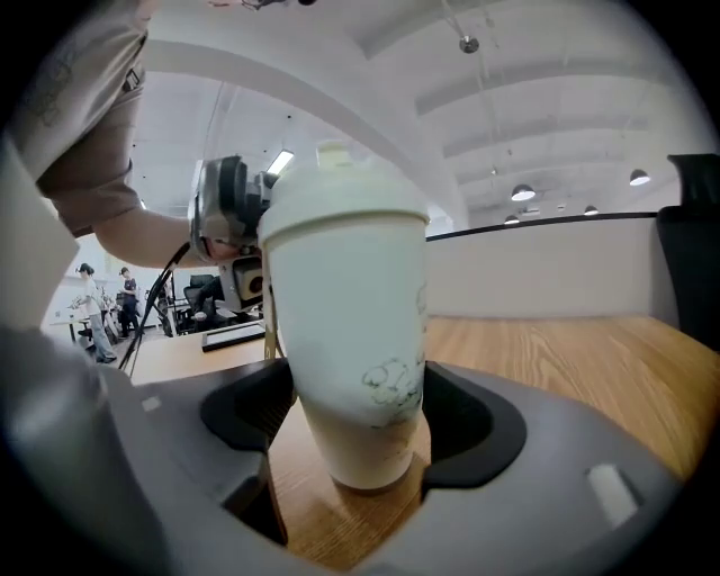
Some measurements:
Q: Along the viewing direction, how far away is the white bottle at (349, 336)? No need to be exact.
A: Depth: 5 cm.
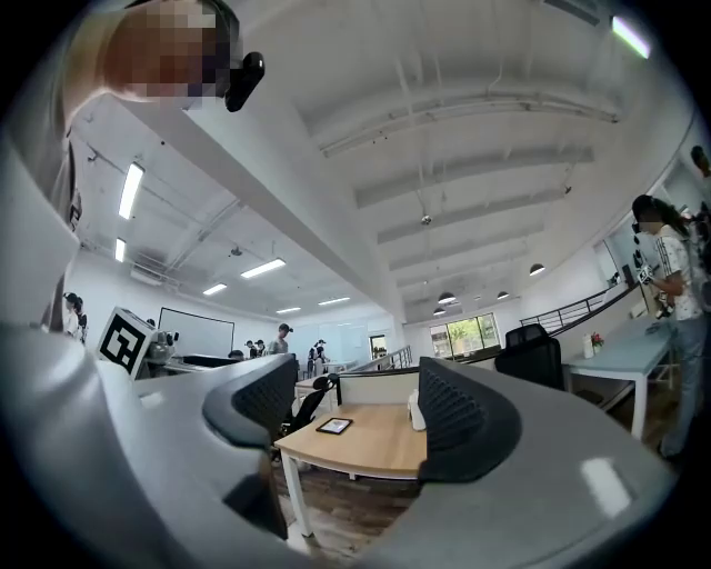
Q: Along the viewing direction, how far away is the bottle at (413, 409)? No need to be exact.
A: Depth: 71 cm.
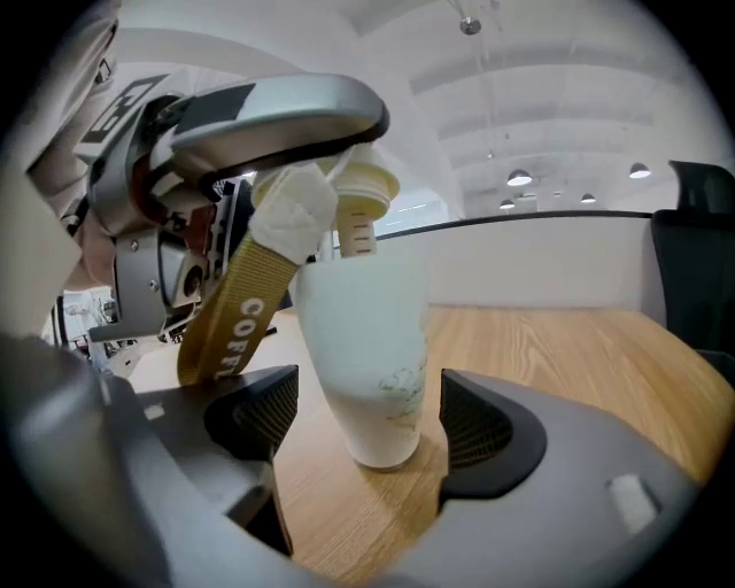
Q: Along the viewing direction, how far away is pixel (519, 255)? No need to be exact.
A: Depth: 37 cm.
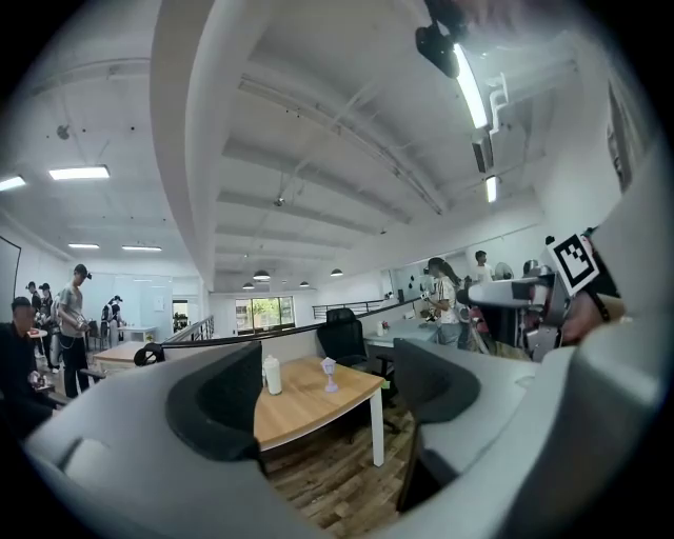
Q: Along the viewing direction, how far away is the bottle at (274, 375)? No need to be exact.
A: Depth: 74 cm.
